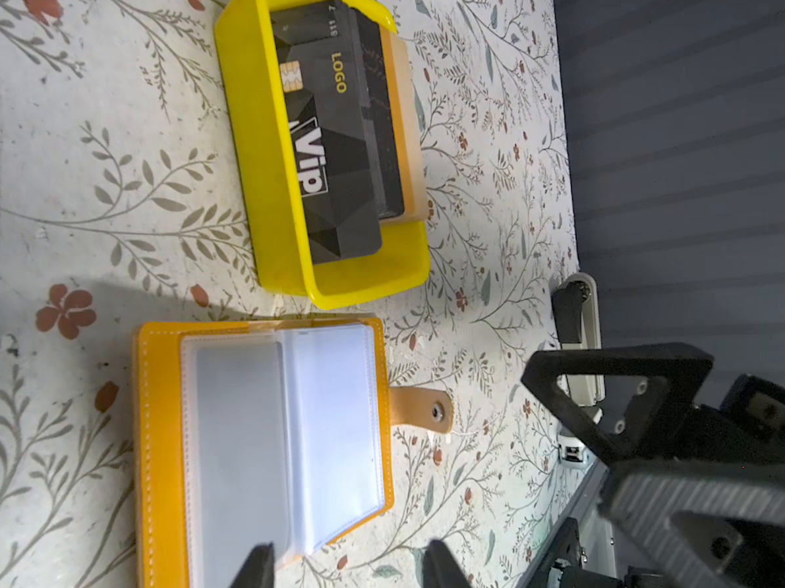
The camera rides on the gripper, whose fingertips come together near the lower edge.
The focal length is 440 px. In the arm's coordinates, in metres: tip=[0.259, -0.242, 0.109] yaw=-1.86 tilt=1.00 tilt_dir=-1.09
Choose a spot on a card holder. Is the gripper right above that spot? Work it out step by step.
Card holder: pixel (159, 500)
Spot straight below the gripper: (171, 512)
Gap right in the image ≈ -0.004 m
Gap up in the image ≈ 0.004 m
Image right, in the arm's axes = (cos(yaw), sin(yaw)) = (cos(-1.86), sin(-1.86)) = (-0.285, -0.958)
Image up, in the arm's axes = (-sin(yaw), cos(yaw)) = (0.958, -0.285)
Move = gap right · image right + gap up · image up = -0.004 · (-0.285, -0.958) + 0.004 · (0.958, -0.285) = (0.005, 0.003) m
New position = tip + move = (0.259, -0.242) + (0.005, 0.003) = (0.264, -0.239) m
Distance to move = √(0.005² + 0.003²) = 0.006 m
Lined up (within 0.02 m)? 0.006 < 0.02, so yes
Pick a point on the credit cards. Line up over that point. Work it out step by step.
Credit cards: pixel (331, 145)
Spot straight below the gripper: (171, 512)
Gap right in the image ≈ 0.056 m
Gap up in the image ≈ 0.134 m
Image right, in the arm's axes = (cos(yaw), sin(yaw)) = (cos(-1.86), sin(-1.86)) = (-0.285, -0.958)
Image up, in the arm's axes = (-sin(yaw), cos(yaw)) = (0.958, -0.285)
Move = gap right · image right + gap up · image up = 0.056 · (-0.285, -0.958) + 0.134 · (0.958, -0.285) = (0.112, -0.092) m
New position = tip + move = (0.259, -0.242) + (0.112, -0.092) = (0.371, -0.334) m
Distance to move = √(0.112² + (-0.092)²) = 0.145 m
Already lined up (within 0.02 m)? 0.145 ≥ 0.02, so no
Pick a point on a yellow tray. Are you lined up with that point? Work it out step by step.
Yellow tray: pixel (242, 124)
Spot straight below the gripper: (171, 512)
Gap right in the image ≈ 0.026 m
Gap up in the image ≈ 0.139 m
Image right, in the arm's axes = (cos(yaw), sin(yaw)) = (cos(-1.86), sin(-1.86)) = (-0.285, -0.958)
Image up, in the arm's axes = (-sin(yaw), cos(yaw)) = (0.958, -0.285)
Move = gap right · image right + gap up · image up = 0.026 · (-0.285, -0.958) + 0.139 · (0.958, -0.285) = (0.126, -0.065) m
New position = tip + move = (0.259, -0.242) + (0.126, -0.065) = (0.385, -0.307) m
Distance to move = √(0.126² + (-0.065)²) = 0.142 m
Lined up (within 0.02 m)? 0.142 ≥ 0.02, so no
